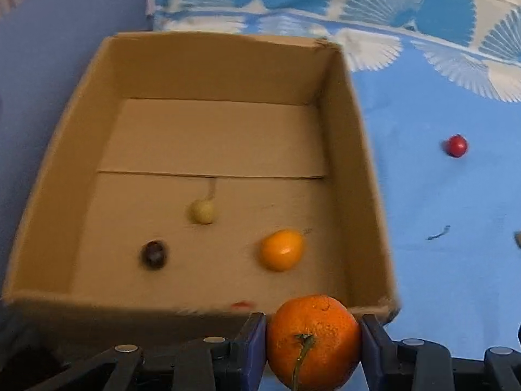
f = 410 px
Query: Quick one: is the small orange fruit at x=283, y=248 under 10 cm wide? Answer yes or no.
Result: yes
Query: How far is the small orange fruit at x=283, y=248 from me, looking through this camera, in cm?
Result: Close to 35.7 cm.
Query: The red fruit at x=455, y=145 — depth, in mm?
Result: Close to 538 mm.
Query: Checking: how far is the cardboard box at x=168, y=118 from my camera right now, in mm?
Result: Roughly 467 mm.
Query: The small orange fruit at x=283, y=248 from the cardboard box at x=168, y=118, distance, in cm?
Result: 24.3 cm or so.
